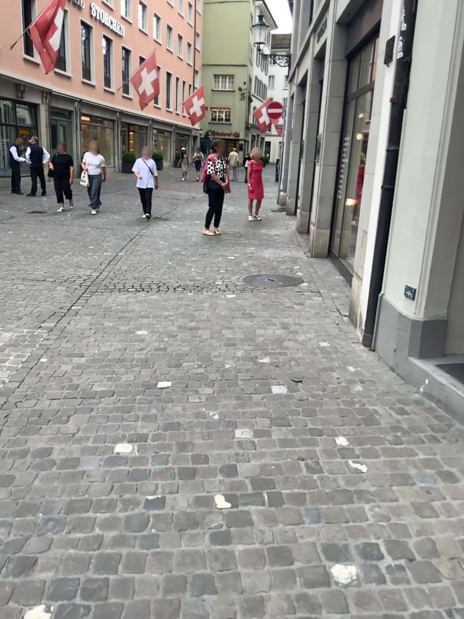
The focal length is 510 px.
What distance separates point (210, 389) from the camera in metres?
3.18

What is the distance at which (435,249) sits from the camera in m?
3.01

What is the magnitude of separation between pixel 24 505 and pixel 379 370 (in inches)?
92.1

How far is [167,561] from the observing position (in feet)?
5.92

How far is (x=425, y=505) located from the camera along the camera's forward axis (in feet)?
6.88

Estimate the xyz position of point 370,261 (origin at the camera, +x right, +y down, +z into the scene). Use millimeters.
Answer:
(1047, -314, 3877)

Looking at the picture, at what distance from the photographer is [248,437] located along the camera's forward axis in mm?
2604

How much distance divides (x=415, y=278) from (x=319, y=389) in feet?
3.01

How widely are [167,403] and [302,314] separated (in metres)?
2.06

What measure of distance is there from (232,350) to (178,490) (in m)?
1.72

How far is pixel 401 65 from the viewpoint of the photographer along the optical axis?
3.40m

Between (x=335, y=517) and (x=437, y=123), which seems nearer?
(x=335, y=517)

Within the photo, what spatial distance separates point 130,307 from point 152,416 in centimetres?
214

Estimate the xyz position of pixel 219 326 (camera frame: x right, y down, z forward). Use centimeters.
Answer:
(-9, 20, 435)

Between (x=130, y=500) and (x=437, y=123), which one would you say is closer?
(x=130, y=500)

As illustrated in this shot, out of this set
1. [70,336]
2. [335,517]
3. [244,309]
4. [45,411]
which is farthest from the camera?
[244,309]

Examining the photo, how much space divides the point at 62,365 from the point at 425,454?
2.32 metres

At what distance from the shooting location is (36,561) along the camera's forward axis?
1.80 metres

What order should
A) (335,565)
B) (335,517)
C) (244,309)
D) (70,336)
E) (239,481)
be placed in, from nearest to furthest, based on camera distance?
(335,565), (335,517), (239,481), (70,336), (244,309)

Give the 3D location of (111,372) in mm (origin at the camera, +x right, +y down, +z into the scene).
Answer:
(-790, 459, 3383)

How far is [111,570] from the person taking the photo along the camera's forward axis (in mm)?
1759

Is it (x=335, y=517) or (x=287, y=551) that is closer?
(x=287, y=551)

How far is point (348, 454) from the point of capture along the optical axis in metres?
2.45
